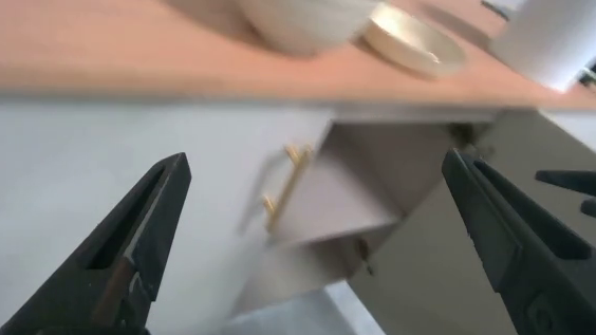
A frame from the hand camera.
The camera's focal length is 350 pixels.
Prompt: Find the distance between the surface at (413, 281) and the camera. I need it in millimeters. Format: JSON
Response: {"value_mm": 767}

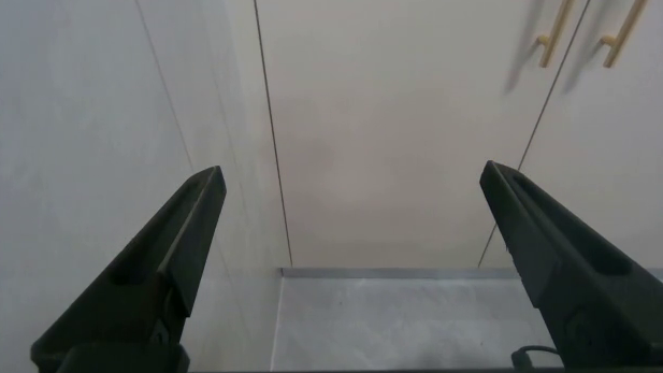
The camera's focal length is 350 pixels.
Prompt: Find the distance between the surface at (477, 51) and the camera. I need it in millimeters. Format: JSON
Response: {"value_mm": 441}

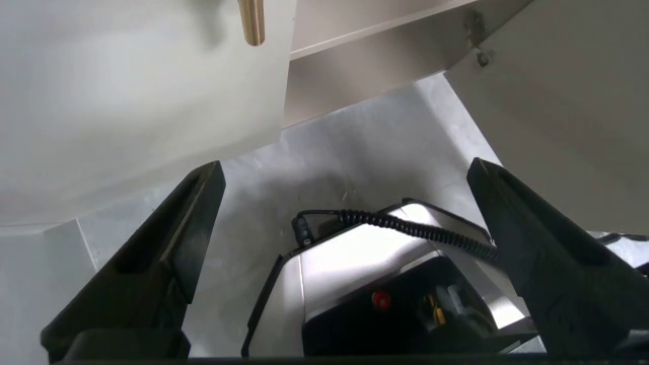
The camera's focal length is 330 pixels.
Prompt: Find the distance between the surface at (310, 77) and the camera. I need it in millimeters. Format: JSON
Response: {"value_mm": 608}

